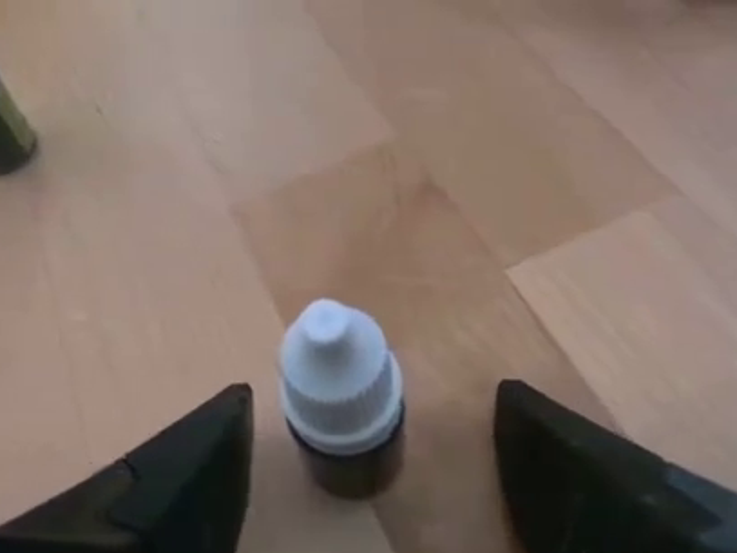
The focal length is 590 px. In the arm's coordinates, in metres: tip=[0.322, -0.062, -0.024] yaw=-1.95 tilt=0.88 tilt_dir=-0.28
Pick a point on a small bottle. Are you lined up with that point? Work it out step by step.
Small bottle: pixel (339, 399)
Going straight down, the gripper lands at: (378, 423)
Offset right in the image ≈ -0.005 m
Offset up in the image ≈ -0.007 m (measured in the arm's xy plane; from this camera angle, the point appears above the landing spot)
Image right, in the arm's axes = (cos(yaw), sin(yaw)) = (cos(-1.95), sin(-1.95)) = (-0.370, -0.929)
Image up, in the arm's axes = (-sin(yaw), cos(yaw)) = (0.929, -0.370)
Move = offset right * image right + offset up * image up = -0.005 * (-0.370, -0.929) + (-0.007) * (0.929, -0.370) = (-0.005, 0.007) m
New position = tip + move = (0.322, -0.062) + (-0.005, 0.007) = (0.317, -0.055) m
Distance to move = sqrt((-0.005)^2 + 0.007^2) = 0.009 m
Lined up (within 0.02 m)? 0.009 < 0.02, so yes
